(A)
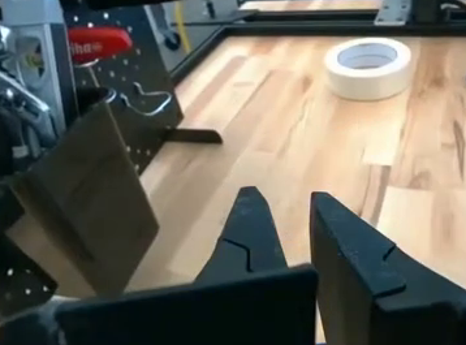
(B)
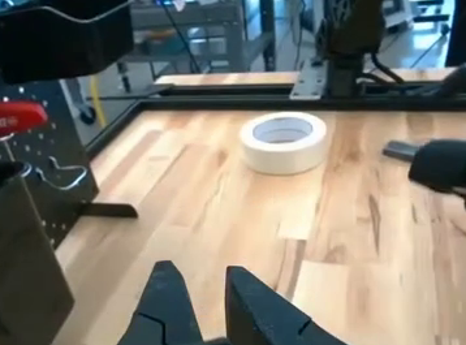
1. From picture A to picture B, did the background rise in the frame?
no
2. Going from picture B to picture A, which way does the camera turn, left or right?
left
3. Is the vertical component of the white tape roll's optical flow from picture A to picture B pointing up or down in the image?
down
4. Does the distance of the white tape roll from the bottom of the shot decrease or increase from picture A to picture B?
decrease
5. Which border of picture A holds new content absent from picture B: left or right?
left
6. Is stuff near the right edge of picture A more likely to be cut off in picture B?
no
